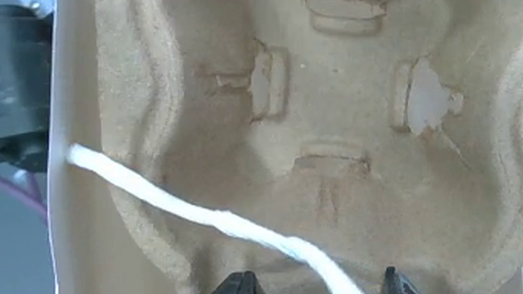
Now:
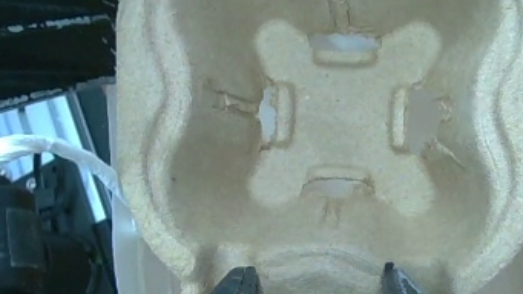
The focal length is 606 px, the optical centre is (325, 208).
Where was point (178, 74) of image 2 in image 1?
moved
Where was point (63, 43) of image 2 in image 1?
moved
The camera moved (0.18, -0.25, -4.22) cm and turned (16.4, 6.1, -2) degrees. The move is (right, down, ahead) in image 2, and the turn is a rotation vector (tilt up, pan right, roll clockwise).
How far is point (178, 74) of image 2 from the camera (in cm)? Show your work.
In image 1: it moved, so can't triangulate
Depth ≈ 15.0 cm
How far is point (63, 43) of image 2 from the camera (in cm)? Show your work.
In image 1: it moved, so can't triangulate
Depth ≈ 16.7 cm
